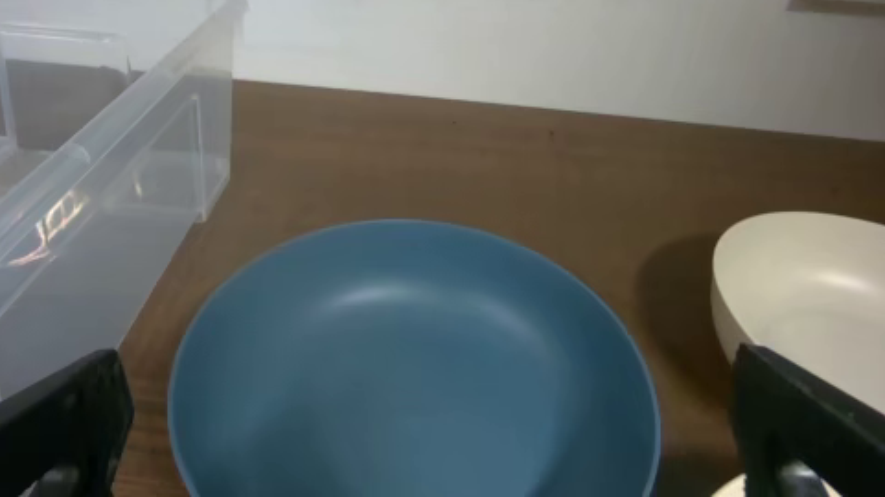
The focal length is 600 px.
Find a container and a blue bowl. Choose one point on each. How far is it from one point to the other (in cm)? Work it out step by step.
Container: pixel (30, 83), depth: about 44.1 cm
Blue bowl: pixel (407, 365), depth: about 31.6 cm
Difference across the image: about 32.8 cm
Depth difference = 44.1 - 31.6 = 12.5 cm
Distance = sqrt(difference across the image^2 + depth difference^2) = sqrt(32.8^2 + 12.5^2) = 35.1 cm
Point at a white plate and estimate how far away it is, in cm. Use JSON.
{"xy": [882, 310], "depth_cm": 37.8}
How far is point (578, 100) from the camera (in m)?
0.627
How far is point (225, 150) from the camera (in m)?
0.424
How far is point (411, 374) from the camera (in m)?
0.311
